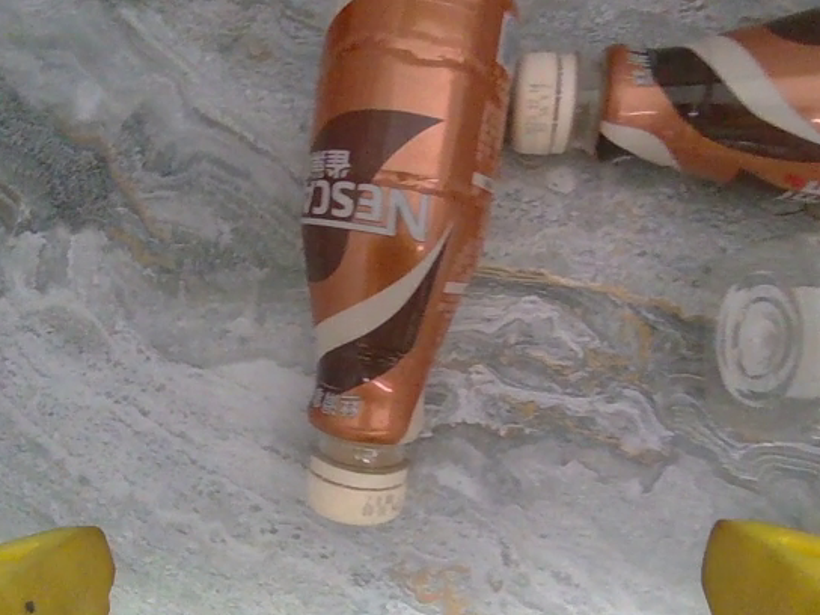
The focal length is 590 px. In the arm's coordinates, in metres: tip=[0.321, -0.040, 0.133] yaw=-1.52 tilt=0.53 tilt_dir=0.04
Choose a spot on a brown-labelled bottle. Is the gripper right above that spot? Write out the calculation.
Brown-labelled bottle: pixel (421, 47)
Spot straight below the gripper: (402, 473)
Offset right in the picture ≈ 0.005 m
Offset up in the picture ≈ 0.115 m
Picture right, in the arm's axes = (cos(yaw), sin(yaw)) = (cos(-1.52), sin(-1.52)) = (0.051, -0.999)
Picture up, in the arm's axes = (-sin(yaw), cos(yaw)) = (0.999, 0.051)
Move = offset right · picture right + offset up · picture up = 0.005 · (0.051, -0.999) + 0.115 · (0.999, 0.051) = (0.115, 0.001) m
Goal = tip + move = (0.321, -0.040) + (0.115, 0.001) = (0.436, -0.039) m
Length of the move = √(0.115² + 0.001²) = 0.115 m
Lined up (within 0.02 m)? 0.115 ≥ 0.02, so no
